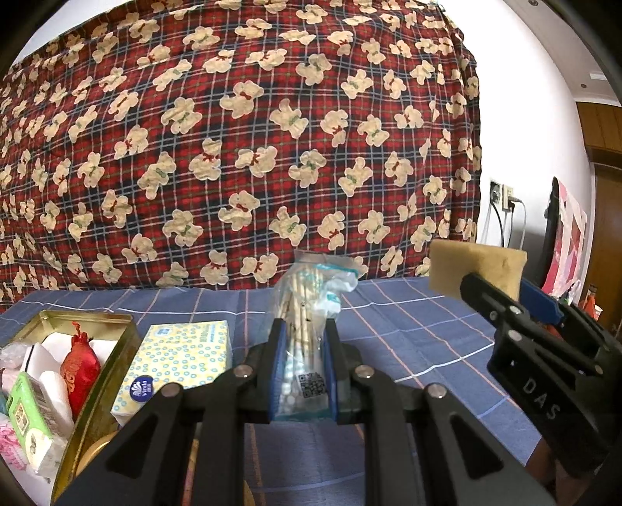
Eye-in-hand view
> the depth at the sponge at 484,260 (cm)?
About 12.1 centimeters.
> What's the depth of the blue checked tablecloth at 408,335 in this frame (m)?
The depth is 0.315 meters.
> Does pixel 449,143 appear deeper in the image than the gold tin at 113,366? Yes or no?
yes
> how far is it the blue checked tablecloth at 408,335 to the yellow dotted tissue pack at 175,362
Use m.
~0.301 meters
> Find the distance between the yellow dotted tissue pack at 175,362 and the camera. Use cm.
It's 16.4 centimeters away.
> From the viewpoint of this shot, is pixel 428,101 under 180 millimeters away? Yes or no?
no
